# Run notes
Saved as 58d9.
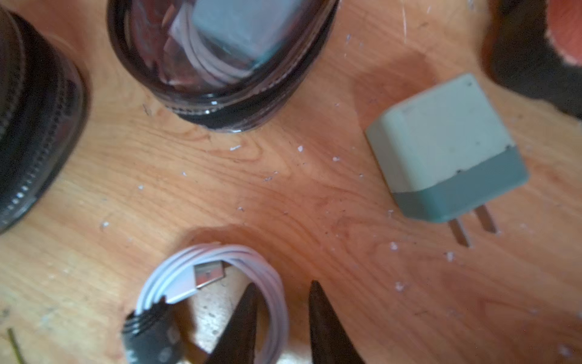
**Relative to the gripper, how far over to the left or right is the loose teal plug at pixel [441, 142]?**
Right 0.068 m.

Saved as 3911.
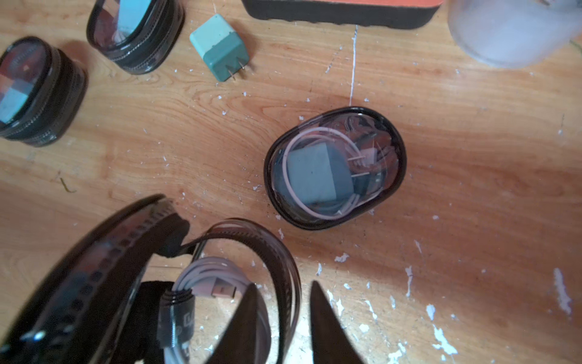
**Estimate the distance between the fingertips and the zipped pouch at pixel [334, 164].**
Approx. 0.090 m.

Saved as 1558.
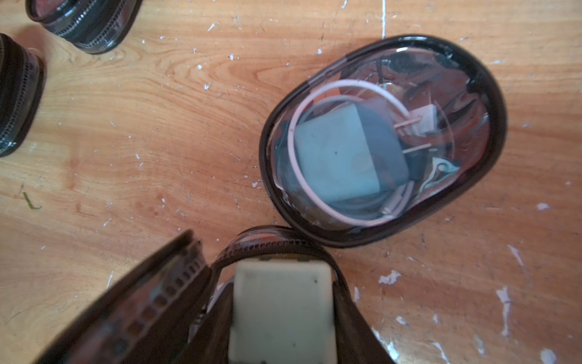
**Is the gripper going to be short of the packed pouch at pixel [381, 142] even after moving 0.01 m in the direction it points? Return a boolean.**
True

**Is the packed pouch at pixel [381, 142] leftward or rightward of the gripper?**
Right.

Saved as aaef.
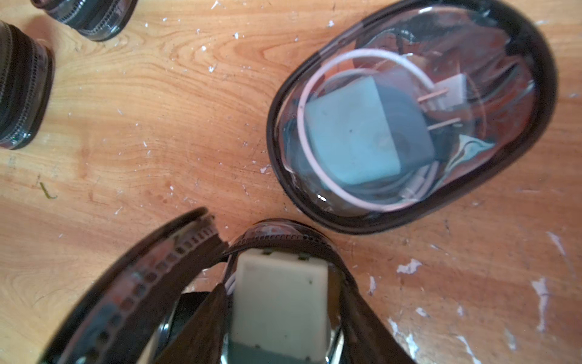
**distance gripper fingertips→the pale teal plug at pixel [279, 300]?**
Approx. 0.016 m.

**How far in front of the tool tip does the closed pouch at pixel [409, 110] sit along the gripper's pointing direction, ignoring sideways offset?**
Approx. 0.020 m.

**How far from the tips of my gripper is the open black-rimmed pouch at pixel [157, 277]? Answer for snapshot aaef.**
Approx. 0.056 m.

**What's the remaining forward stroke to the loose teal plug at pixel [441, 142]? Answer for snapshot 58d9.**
Approx. 0.025 m.

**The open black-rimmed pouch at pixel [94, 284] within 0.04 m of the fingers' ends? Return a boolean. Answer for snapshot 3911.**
False

